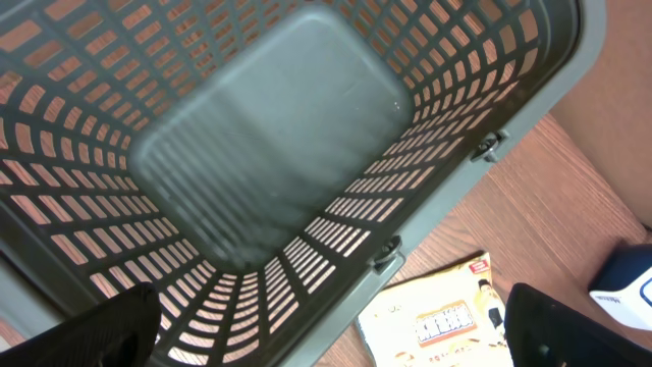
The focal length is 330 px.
The basket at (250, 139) sits 15 inches from the gripper's fingertips.
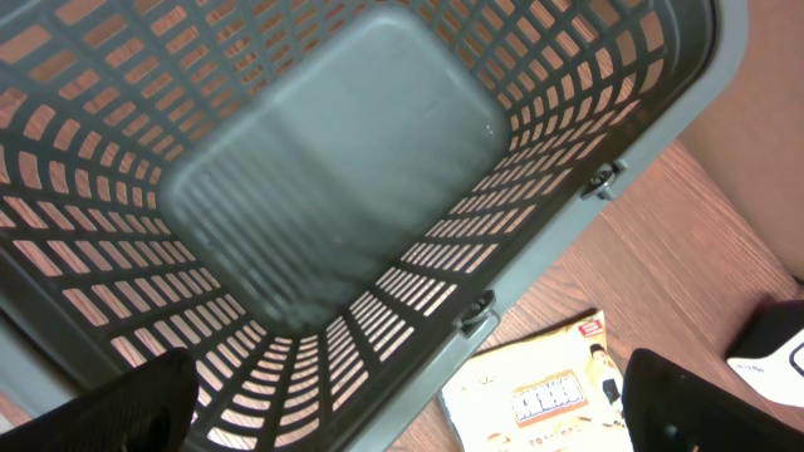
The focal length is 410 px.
The basket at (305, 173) sits 15 inches from the gripper's fingertips.
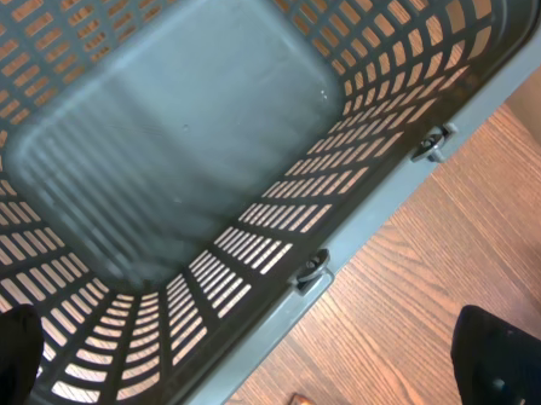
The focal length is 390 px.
The basket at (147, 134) sits 15 inches from the gripper's fingertips.
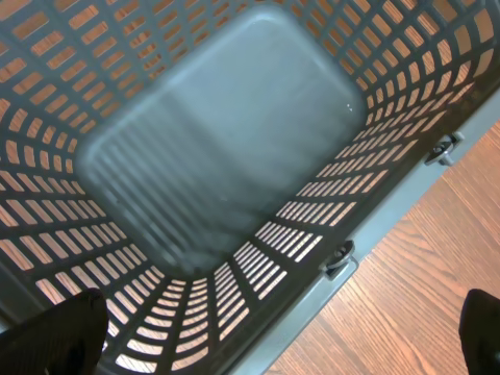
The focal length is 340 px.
The basket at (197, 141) sits 15 inches from the gripper's fingertips.
